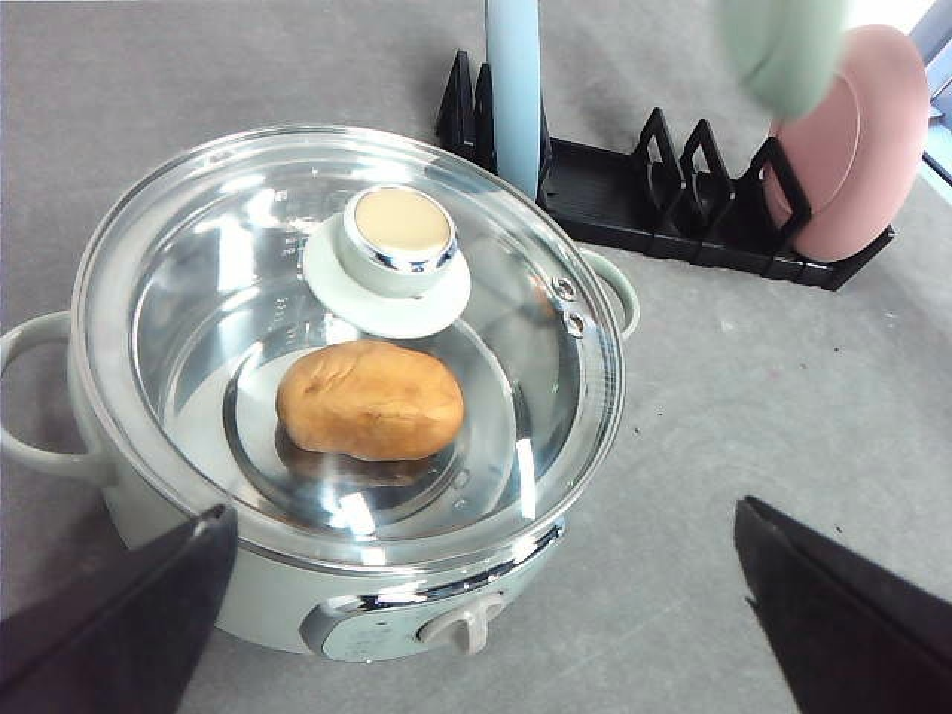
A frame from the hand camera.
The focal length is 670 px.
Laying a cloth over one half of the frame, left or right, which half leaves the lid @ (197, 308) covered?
left
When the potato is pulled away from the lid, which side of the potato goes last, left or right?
left
